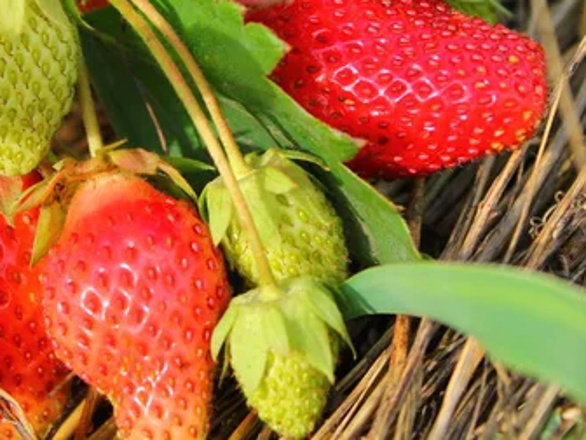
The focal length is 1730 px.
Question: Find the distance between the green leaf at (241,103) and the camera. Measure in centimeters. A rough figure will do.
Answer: Estimated at 21 centimeters.

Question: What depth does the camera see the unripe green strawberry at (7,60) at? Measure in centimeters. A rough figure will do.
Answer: I'd estimate 19 centimeters.

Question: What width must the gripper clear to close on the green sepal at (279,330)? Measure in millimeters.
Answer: Best guess: 14 millimeters.

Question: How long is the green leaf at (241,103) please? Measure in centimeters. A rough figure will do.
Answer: It's 5 centimeters long.

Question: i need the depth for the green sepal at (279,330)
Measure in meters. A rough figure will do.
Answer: Roughly 0.19 meters from the viewpoint.

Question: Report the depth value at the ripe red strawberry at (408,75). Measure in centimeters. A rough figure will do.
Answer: Roughly 20 centimeters from the viewpoint.

